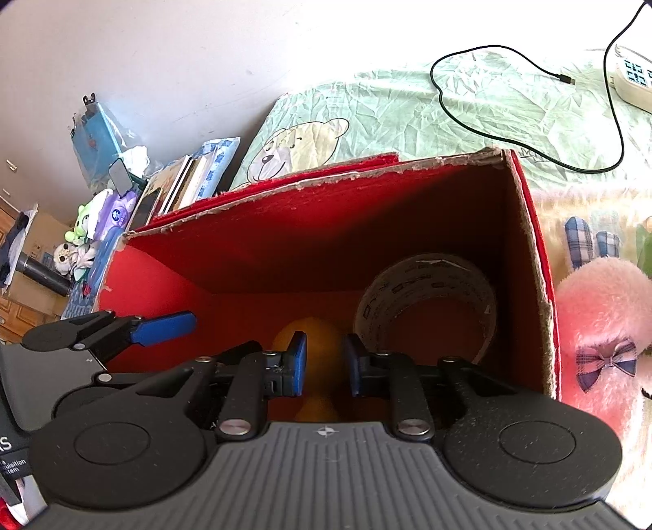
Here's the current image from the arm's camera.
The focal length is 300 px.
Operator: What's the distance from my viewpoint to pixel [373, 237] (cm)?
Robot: 18.1 centimetres
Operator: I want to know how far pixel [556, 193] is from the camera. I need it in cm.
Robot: 21.2 centimetres
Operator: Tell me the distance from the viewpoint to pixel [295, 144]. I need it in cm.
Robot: 41.7 centimetres
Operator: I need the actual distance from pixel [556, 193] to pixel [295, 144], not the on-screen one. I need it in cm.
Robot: 34.5 centimetres
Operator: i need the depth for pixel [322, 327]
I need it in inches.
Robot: 7.6 inches
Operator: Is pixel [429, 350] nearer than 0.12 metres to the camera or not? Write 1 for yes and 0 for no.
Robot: 0
